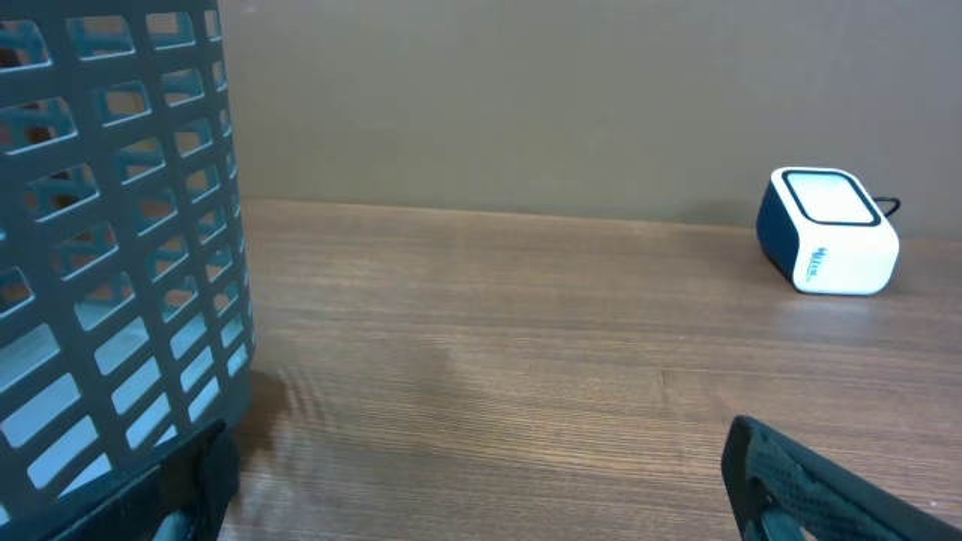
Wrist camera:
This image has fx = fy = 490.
**Question:** Estimate the left/right move needed to align the gripper with the basket at (101, 178). Use a full sentence.
**Answer:** The arm's lateral step to align the jaws with the basket at (101, 178) is 137 mm left.

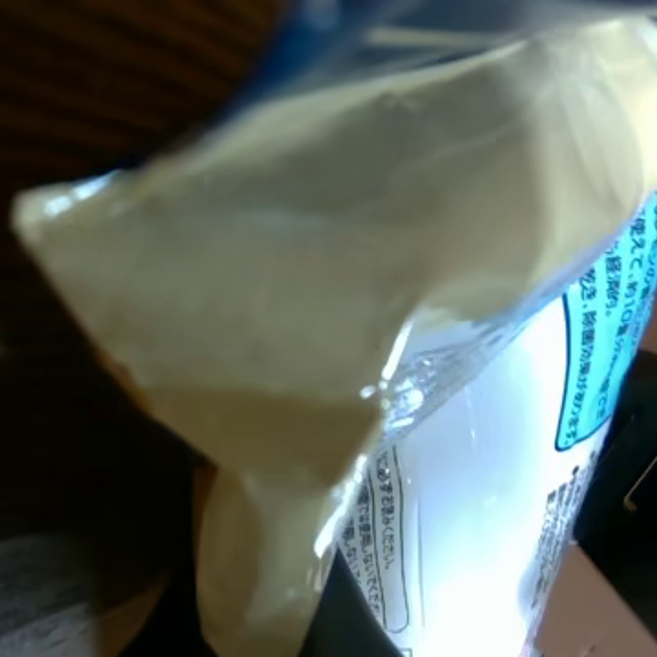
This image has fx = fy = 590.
**Question:** Estimate the left/right move needed to align the gripper with the packet at (382, 216). Use a full sentence.
**Answer:** The arm's lateral step to align the jaws with the packet at (382, 216) is 14 mm right.

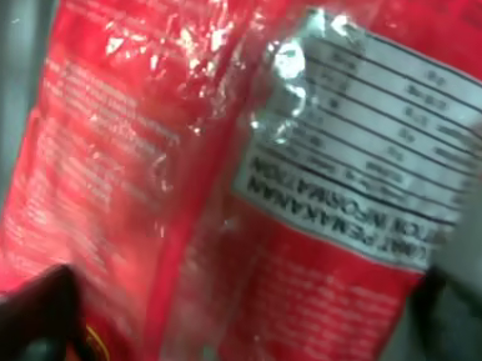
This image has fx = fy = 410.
**Question:** Estimate the left/right move needed to align the gripper with the bag at (280, 111). Use a full sentence.
**Answer:** The arm's lateral step to align the jaws with the bag at (280, 111) is 6 mm right.

